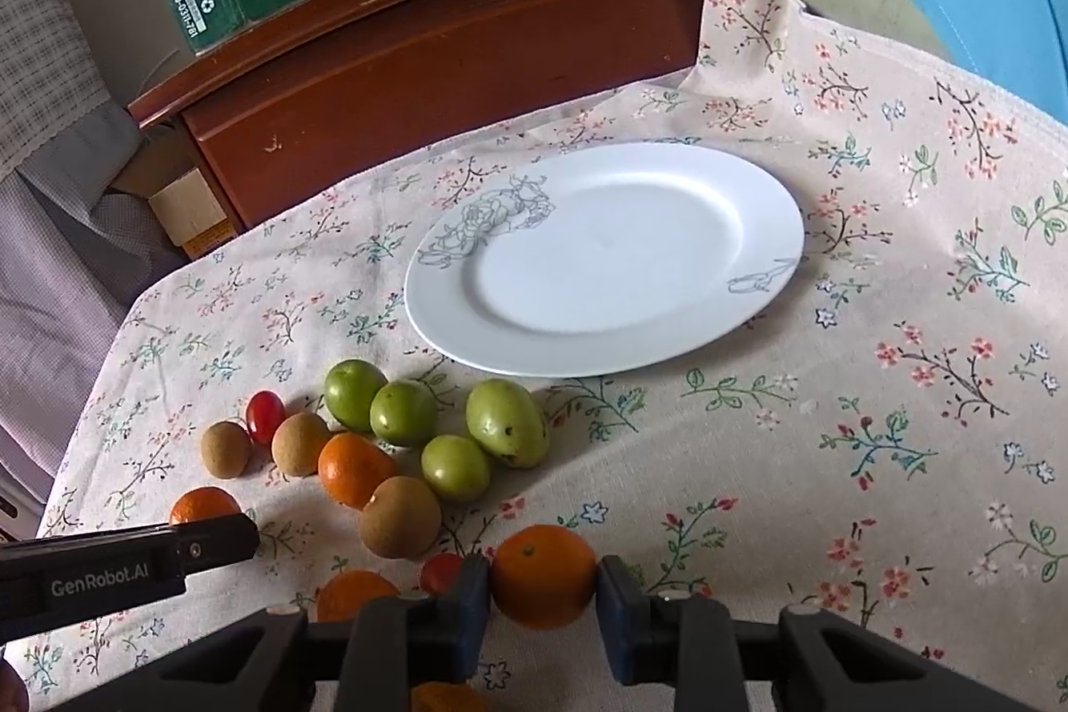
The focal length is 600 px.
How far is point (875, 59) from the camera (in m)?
0.232
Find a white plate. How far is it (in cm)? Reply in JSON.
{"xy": [620, 257], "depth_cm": 28.9}
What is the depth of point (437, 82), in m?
0.395
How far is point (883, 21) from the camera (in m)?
0.219
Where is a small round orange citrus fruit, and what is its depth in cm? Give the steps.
Pixel: (545, 568)
Endpoints: (543, 525), (543, 628)
Apparent span = 628 - 525 = 103 px
Actual span ~ 2.4 cm
Depth = focal length * actual span / apparent span = 600 * 2.4 / 103 = 14.0 cm
